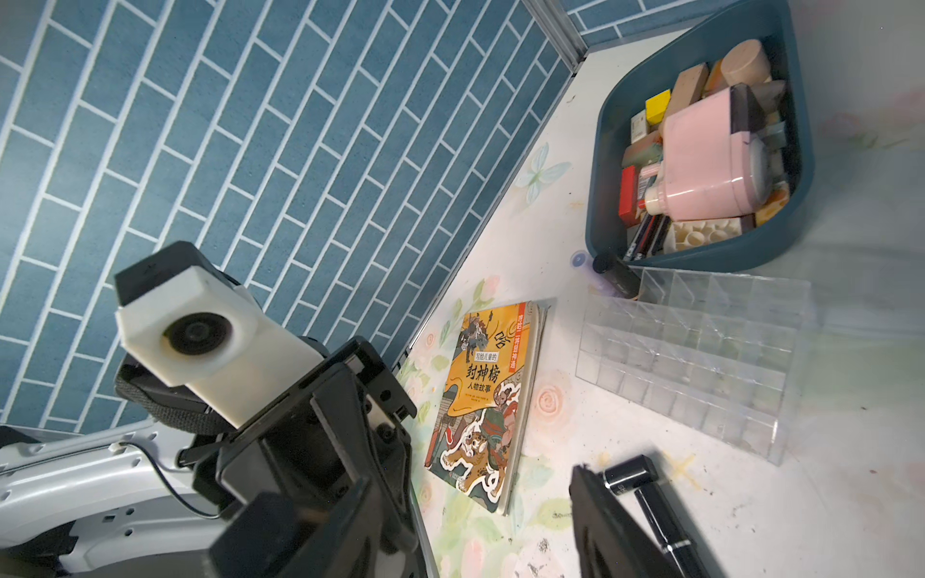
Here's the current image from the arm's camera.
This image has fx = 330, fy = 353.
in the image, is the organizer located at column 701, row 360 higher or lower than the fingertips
higher
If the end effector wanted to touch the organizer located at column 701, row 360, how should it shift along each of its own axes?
right: 193 mm, down: 74 mm, forward: 160 mm
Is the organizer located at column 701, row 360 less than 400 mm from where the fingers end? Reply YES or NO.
YES
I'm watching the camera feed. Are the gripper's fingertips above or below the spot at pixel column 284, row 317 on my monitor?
below
